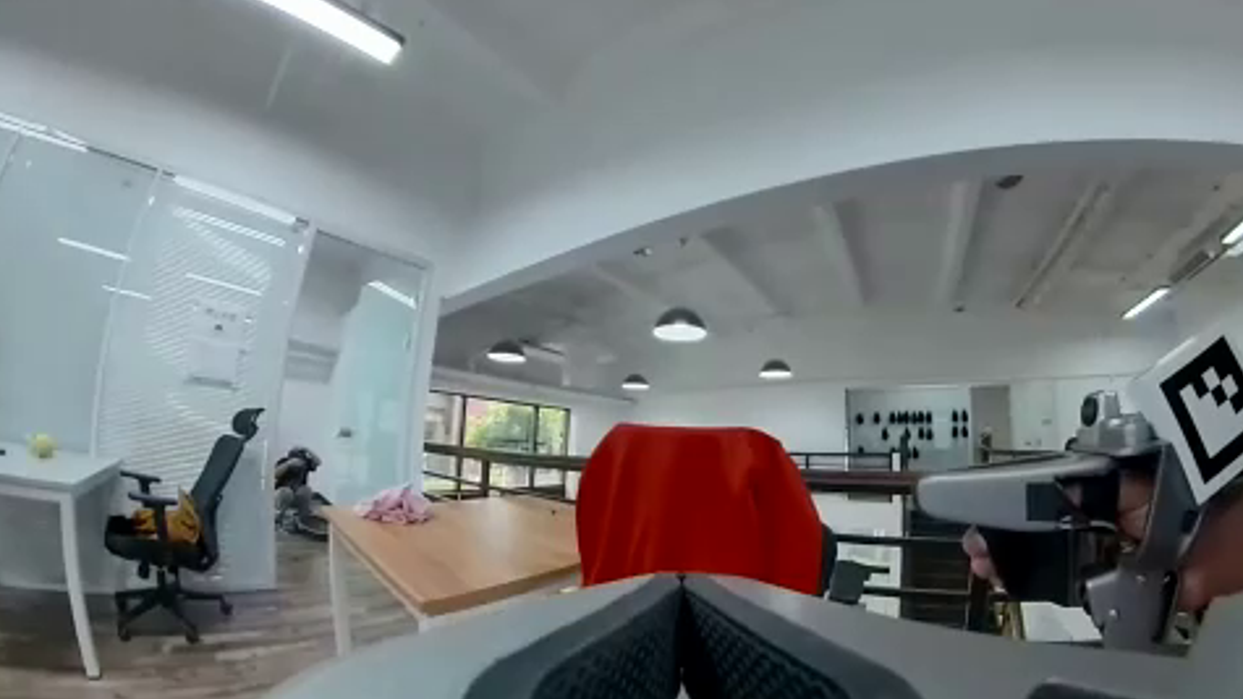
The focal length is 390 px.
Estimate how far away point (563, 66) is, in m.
2.472
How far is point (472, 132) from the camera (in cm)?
290.1
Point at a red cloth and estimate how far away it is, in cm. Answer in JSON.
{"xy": [665, 498], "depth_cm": 60.5}
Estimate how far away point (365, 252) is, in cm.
240.7
